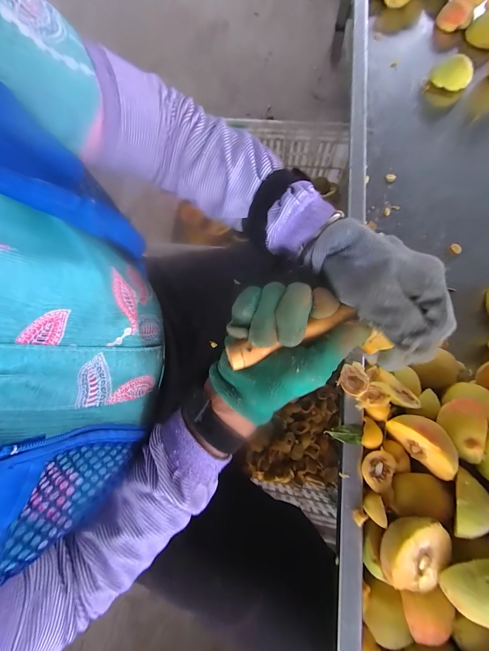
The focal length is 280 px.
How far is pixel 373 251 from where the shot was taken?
20.8cm

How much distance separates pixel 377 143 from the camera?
0.473 meters

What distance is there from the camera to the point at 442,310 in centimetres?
19.6

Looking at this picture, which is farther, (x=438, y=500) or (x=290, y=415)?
(x=290, y=415)

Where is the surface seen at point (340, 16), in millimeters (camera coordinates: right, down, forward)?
(351, -1127, 1010)

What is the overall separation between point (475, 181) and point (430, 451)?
0.414 meters

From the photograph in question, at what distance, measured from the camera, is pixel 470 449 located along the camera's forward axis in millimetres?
255

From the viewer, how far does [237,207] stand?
255mm

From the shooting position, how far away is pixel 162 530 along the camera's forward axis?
22.1 cm

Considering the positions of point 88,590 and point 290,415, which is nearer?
point 88,590

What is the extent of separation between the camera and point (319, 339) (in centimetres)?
21.3

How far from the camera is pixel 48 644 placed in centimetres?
18.7

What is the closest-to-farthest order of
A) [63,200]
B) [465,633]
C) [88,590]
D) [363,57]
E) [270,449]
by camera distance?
[63,200] < [88,590] < [465,633] < [363,57] < [270,449]

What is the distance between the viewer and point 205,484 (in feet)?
0.754

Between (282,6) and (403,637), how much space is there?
1.967 metres

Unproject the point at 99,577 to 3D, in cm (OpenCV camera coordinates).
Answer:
(-10.8, 18.8, 20.6)

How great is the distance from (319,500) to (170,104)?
0.654m

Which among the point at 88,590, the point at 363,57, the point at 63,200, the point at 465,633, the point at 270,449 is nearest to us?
the point at 63,200

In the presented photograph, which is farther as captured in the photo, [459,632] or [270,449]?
[270,449]

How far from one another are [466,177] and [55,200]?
21.32 inches

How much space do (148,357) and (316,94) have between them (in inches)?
51.36

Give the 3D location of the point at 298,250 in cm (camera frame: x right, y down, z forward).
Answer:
(4.8, -6.6, 24.5)

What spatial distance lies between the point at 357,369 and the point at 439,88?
1.780ft
